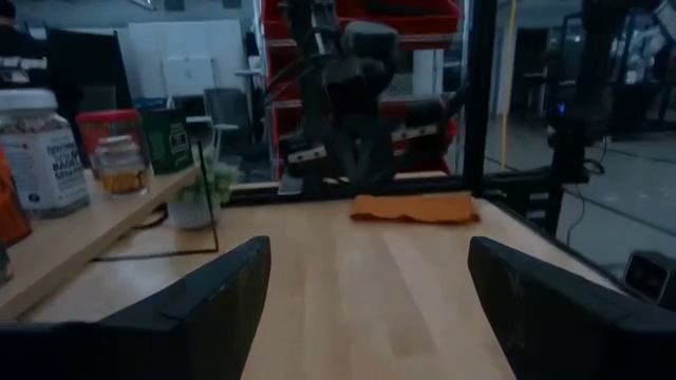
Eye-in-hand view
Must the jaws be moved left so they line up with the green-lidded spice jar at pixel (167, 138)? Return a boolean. true
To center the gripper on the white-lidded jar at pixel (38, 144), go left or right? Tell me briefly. Left.
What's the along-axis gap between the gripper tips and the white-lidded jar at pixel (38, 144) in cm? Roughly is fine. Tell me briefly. Looks like 18 cm.
